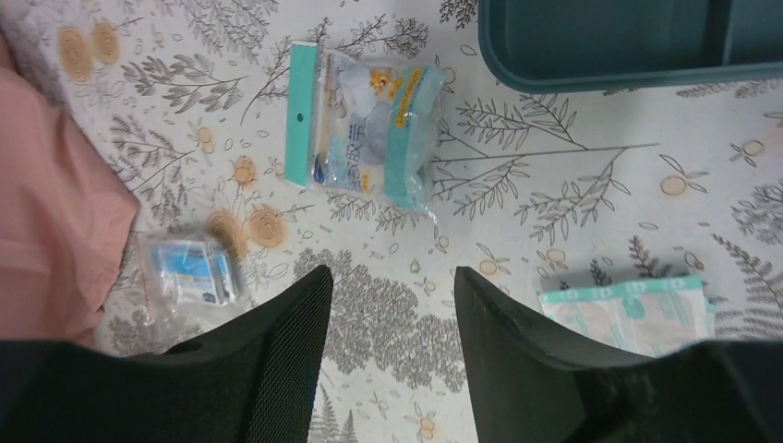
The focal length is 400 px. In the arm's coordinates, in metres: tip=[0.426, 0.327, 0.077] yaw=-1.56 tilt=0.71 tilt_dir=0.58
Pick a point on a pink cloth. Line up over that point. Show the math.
Pink cloth: at (69, 208)
Spot straight below the gripper: (450, 226)
Offset right in the picture ≈ -0.310 m
Offset up in the picture ≈ -0.014 m, after correcting for the viewing angle (in raw pixels, the point is above the landing spot)
Picture right, in the arm's axes = (cos(yaw), sin(yaw)) = (cos(-1.56), sin(-1.56)) = (0.011, -1.000)
Picture up, in the arm's axes = (-sin(yaw), cos(yaw)) = (1.000, 0.011)
Move = offset right × picture right + offset up × picture up = -0.310 × (0.011, -1.000) + (-0.014) × (1.000, 0.011) = (-0.017, 0.310) m
Target = tip + move = (0.426, 0.327) + (-0.017, 0.310) = (0.409, 0.637) m
Distance to move = √((-0.017)² + 0.310²) = 0.310 m
Lined up before the move (within 0.02 m)? 0.310 ≥ 0.02, so no
